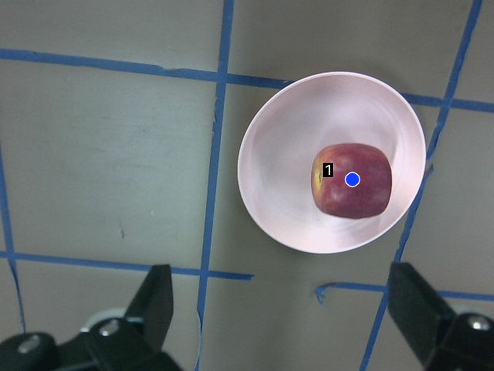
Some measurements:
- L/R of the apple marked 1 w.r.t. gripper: right
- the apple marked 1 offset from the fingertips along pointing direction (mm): 170
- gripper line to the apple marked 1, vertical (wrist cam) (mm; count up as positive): +8
